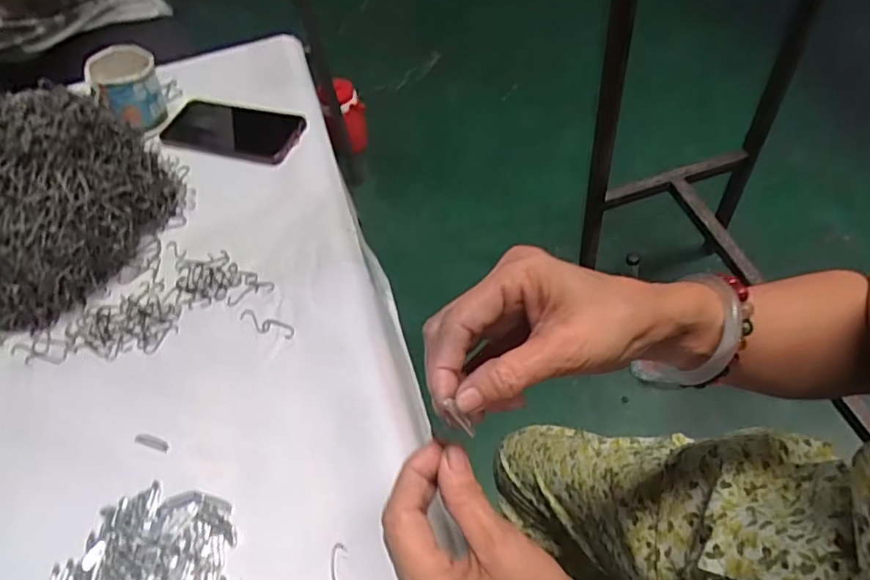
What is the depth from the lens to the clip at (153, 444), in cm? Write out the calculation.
Edges: (135, 436), (169, 448)
Actual size parallel to the image plane ≈ 3.0 cm
Size in pixels = √((169 − 135)² + (448 − 436)²) = 36 px
Focal length ≈ 580 px
Distance from the camera = focal length × actual size / size in pixels = 580 × 3.0 / 36 = 48.3 cm
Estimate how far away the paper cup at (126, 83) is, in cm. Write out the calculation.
Edges: (134, 44), (135, 129)
Actual size parallel to the image plane ≈ 10.1 cm
Size in pixels = √((135 − 134)² + (129 − 44)²) = 85 px
Distance from the camera = focal length × actual size / size in pixels = 580 × 10.1 / 85 = 68.9 cm
